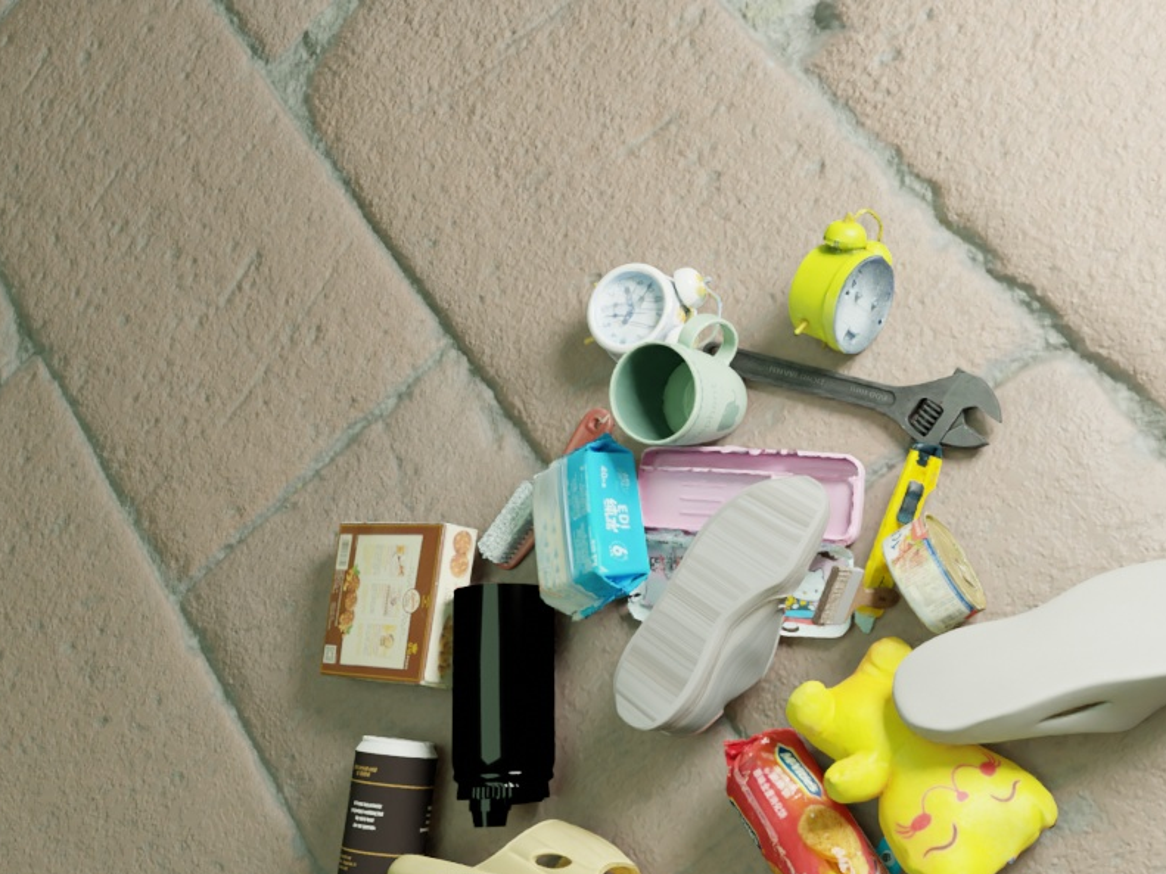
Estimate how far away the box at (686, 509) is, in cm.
111.5
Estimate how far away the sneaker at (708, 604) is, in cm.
106.8
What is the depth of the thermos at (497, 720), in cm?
114.5
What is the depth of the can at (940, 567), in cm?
102.0
